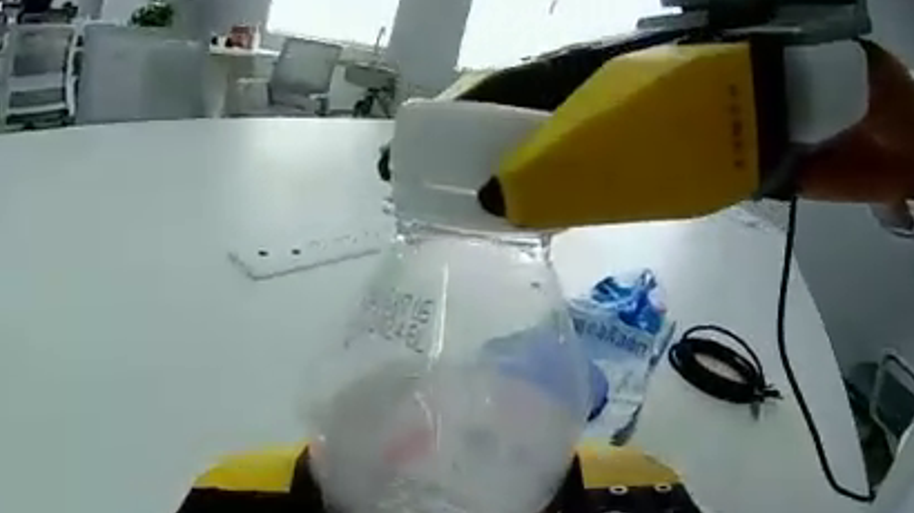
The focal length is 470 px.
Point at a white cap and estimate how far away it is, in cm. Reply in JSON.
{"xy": [451, 146], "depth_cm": 7.7}
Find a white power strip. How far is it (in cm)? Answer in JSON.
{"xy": [261, 257], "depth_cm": 42.0}
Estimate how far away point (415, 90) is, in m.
3.194
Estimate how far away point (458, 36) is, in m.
2.937
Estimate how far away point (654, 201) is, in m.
0.064
